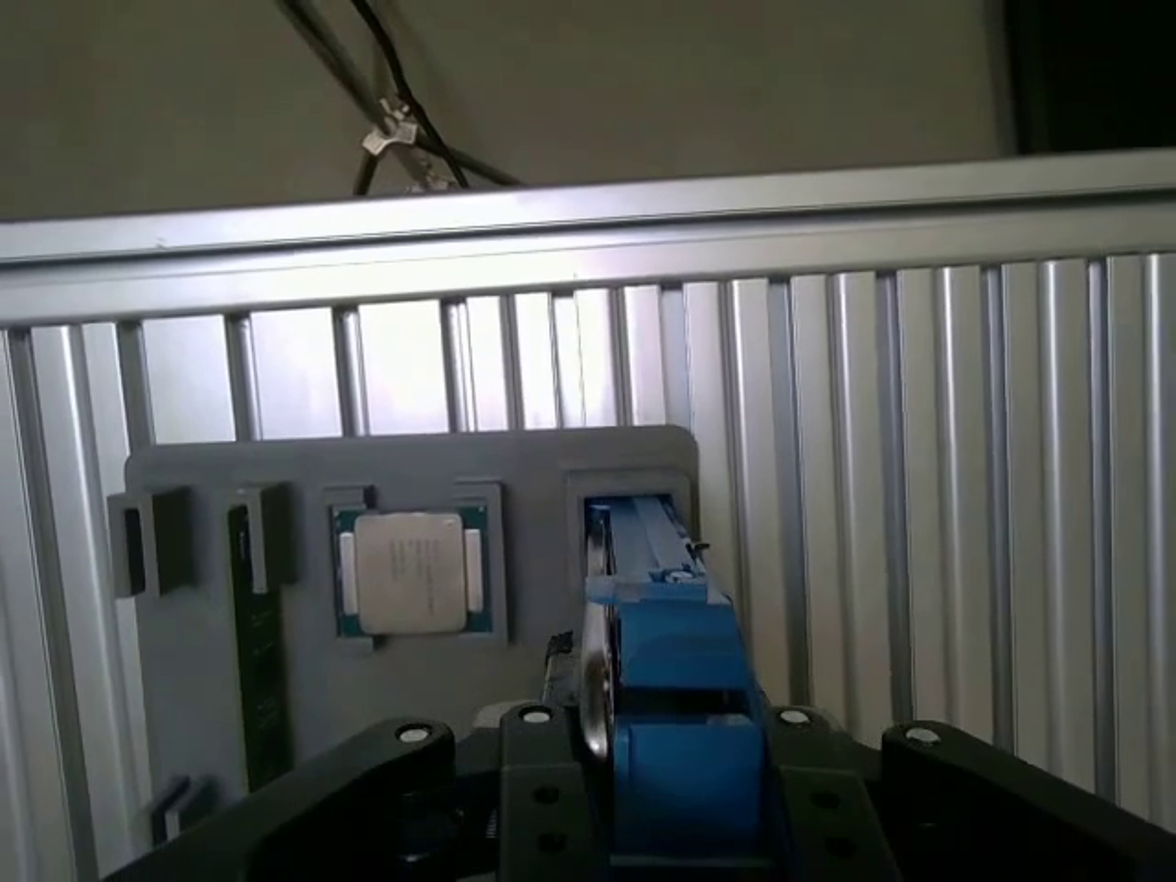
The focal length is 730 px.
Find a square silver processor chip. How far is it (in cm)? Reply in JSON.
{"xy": [410, 552], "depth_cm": 25.5}
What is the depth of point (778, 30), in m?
1.058
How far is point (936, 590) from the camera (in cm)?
27.8
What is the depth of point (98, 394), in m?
0.266
